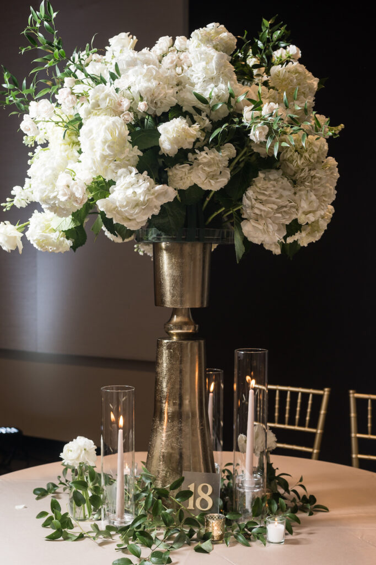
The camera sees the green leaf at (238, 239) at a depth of 222 centimeters.
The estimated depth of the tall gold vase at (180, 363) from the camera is 224 centimeters.
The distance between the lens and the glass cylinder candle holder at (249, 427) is 220 centimeters.
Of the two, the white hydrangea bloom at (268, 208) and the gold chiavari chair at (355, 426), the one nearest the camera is the white hydrangea bloom.
